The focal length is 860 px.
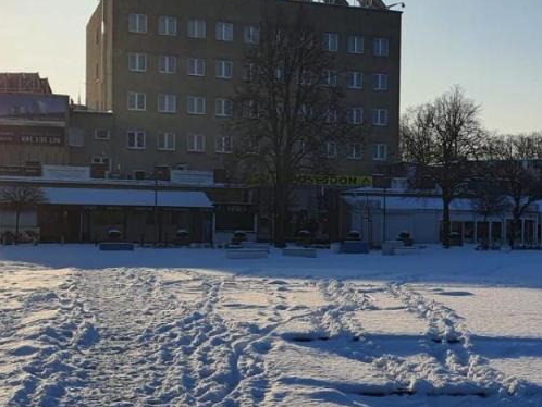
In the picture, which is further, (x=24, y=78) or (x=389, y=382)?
(x=24, y=78)

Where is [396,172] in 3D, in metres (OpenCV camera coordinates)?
(9.26, -2.28, 62.69)

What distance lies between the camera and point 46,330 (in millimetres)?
12427

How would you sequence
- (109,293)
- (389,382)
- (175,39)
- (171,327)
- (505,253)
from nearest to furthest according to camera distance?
1. (389,382)
2. (171,327)
3. (109,293)
4. (505,253)
5. (175,39)

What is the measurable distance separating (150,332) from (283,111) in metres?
31.9

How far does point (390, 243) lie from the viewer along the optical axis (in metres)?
41.6

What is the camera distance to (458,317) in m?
14.6

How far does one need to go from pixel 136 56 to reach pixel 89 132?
621 centimetres

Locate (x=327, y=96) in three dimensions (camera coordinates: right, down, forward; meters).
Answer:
(3.27, -6.15, 49.53)

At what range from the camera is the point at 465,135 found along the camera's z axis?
49.3m

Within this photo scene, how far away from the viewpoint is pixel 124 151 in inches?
2364

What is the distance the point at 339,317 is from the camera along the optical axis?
14.4m

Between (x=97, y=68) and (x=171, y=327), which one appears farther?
(x=97, y=68)

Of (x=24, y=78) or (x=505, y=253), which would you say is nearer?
(x=505, y=253)

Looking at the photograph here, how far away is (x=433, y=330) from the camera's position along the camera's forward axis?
512 inches

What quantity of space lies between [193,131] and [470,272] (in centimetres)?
3707

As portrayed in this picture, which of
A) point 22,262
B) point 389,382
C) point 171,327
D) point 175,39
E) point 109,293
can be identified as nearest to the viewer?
point 389,382

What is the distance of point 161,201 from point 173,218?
9.04 feet

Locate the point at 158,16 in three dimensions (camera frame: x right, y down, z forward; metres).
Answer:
(-7.72, -12.96, 61.24)

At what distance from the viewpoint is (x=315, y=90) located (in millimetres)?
44806

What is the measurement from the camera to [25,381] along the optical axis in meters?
9.04

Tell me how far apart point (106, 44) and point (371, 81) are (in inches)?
781

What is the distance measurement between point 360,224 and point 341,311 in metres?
39.8
